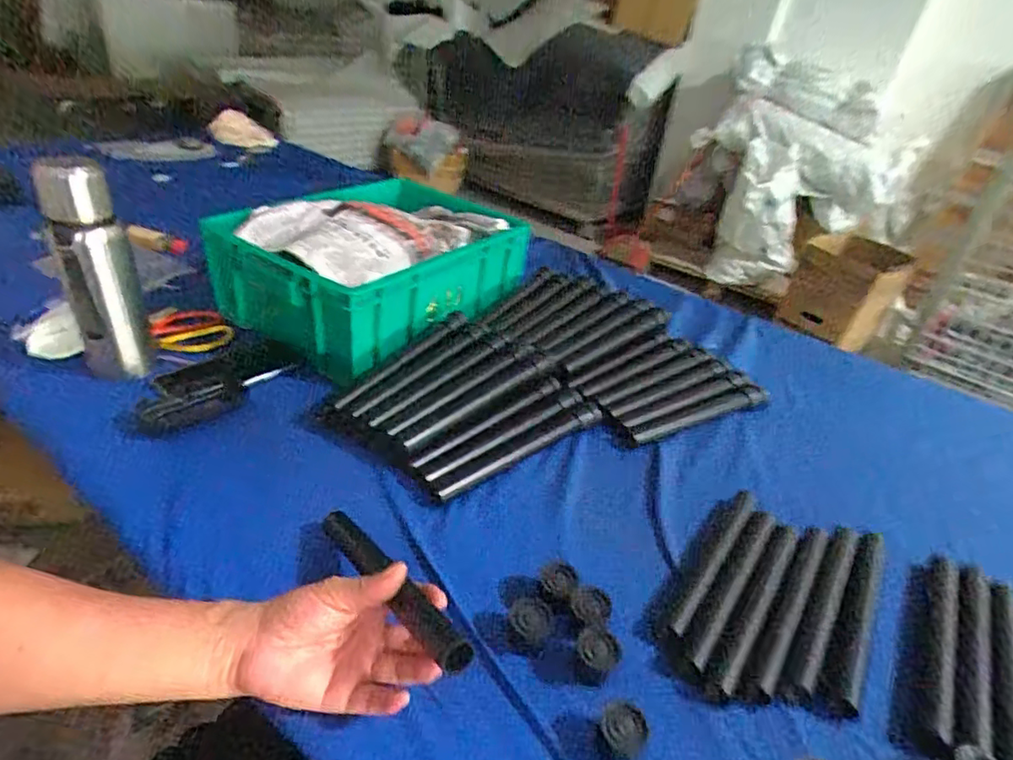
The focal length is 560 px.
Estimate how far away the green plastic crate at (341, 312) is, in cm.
84.9
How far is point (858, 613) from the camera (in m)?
0.498
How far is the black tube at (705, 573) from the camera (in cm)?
56.3
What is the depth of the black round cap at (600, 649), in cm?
44.6
